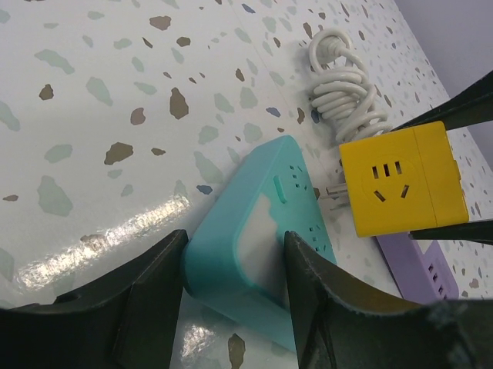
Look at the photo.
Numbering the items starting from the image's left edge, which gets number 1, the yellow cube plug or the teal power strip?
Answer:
The teal power strip
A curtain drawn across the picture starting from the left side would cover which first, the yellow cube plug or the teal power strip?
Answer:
The teal power strip
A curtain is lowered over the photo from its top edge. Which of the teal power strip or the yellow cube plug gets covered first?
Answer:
The yellow cube plug
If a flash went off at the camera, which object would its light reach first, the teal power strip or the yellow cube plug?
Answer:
The teal power strip
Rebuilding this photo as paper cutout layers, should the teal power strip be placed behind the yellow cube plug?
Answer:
No
